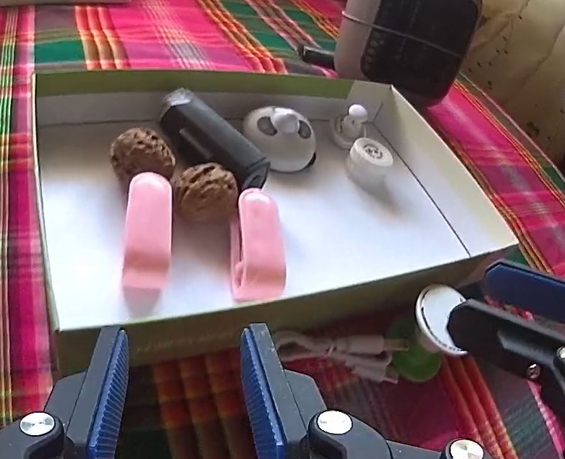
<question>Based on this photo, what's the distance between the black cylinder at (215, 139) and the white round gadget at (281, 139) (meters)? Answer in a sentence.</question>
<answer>Between the black cylinder at (215, 139) and the white round gadget at (281, 139), the distance is 0.047 meters.</answer>
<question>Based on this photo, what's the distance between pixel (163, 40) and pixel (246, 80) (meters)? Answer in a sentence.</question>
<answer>Between pixel (163, 40) and pixel (246, 80), the distance is 0.116 meters.</answer>
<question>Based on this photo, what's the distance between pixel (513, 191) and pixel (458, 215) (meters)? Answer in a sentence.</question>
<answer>Between pixel (513, 191) and pixel (458, 215), the distance is 0.131 meters.</answer>
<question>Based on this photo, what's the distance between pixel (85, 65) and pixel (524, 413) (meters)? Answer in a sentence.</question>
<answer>Between pixel (85, 65) and pixel (524, 413), the distance is 0.341 meters.</answer>
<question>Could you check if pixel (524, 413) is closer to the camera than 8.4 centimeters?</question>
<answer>no</answer>
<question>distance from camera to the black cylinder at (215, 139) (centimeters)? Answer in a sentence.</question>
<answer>The distance from the camera to the black cylinder at (215, 139) is 20.8 centimeters.</answer>
